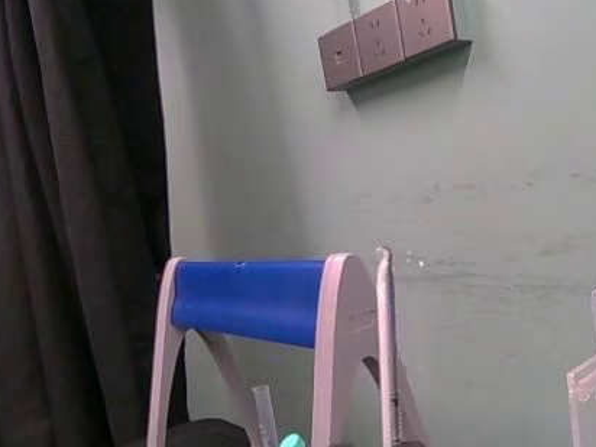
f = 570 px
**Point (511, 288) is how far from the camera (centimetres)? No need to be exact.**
74

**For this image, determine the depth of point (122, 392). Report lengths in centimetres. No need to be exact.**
100

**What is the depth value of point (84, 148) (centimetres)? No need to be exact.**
100

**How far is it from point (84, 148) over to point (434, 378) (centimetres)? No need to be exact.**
69

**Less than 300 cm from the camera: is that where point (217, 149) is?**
Yes.

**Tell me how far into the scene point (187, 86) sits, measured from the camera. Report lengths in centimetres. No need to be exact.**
139

